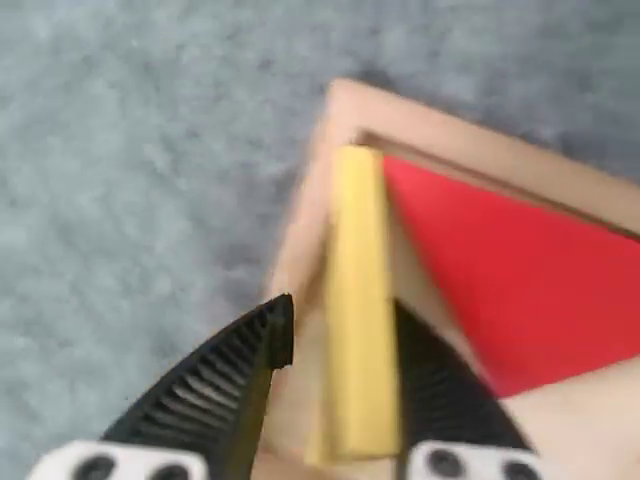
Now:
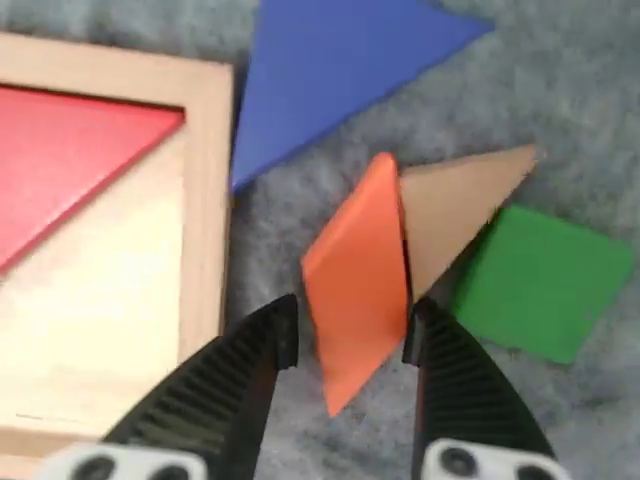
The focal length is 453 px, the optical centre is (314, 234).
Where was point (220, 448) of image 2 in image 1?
on the gripper
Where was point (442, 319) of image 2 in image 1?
on the gripper
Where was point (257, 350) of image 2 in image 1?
on the gripper
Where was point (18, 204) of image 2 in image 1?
out of view
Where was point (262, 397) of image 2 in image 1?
on the gripper
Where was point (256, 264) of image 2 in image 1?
out of view
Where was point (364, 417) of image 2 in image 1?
out of view
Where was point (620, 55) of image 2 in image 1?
out of view
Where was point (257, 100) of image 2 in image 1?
out of view
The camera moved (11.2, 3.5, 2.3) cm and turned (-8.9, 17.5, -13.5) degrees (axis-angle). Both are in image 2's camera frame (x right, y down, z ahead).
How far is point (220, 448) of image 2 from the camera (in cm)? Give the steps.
Match in image 1: it moves with the camera, so can't triangulate
Depth: about 7.6 cm
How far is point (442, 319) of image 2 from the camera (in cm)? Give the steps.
Match in image 1: it moves with the camera, so can't triangulate
Depth: about 11.2 cm
